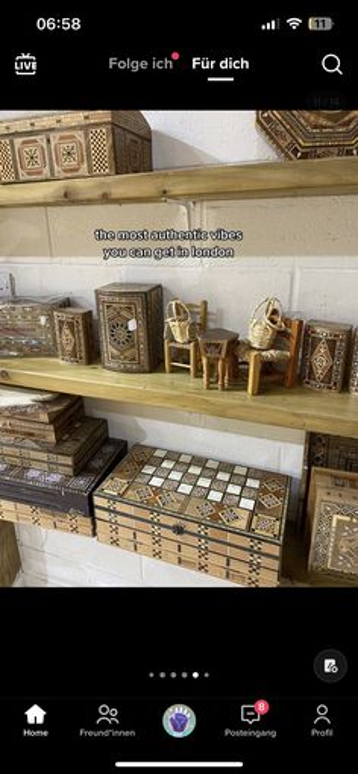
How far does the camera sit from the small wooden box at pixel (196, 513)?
1089mm.

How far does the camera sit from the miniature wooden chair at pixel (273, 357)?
982mm.

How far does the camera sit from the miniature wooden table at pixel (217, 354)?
1000mm.

